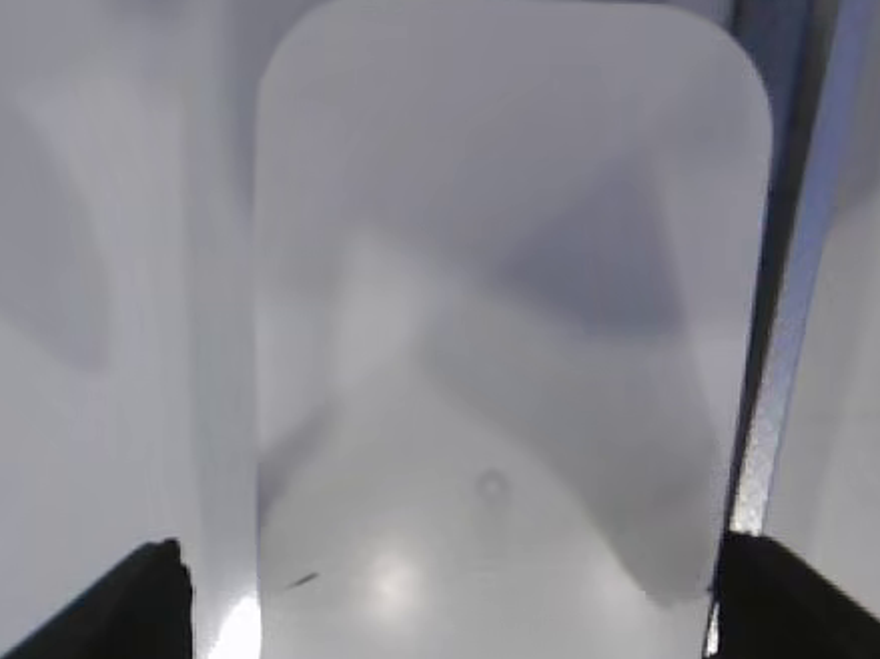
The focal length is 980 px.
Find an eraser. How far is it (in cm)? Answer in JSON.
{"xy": [504, 433], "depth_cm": 12.3}
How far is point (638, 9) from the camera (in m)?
0.115
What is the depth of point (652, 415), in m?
0.123
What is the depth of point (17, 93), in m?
0.145
